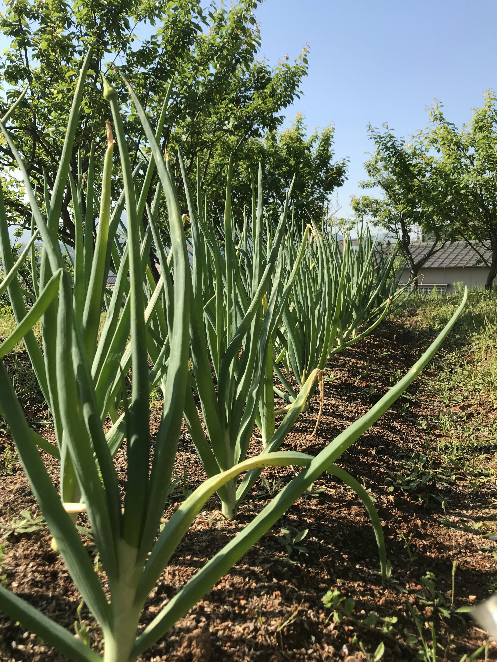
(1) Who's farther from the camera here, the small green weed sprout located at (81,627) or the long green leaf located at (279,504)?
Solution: the small green weed sprout
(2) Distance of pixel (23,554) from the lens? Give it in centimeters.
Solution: 81.1cm
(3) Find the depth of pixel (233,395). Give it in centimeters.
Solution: 94.2cm
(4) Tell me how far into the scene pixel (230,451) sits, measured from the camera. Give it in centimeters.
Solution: 91.3cm
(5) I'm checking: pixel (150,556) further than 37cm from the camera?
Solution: yes
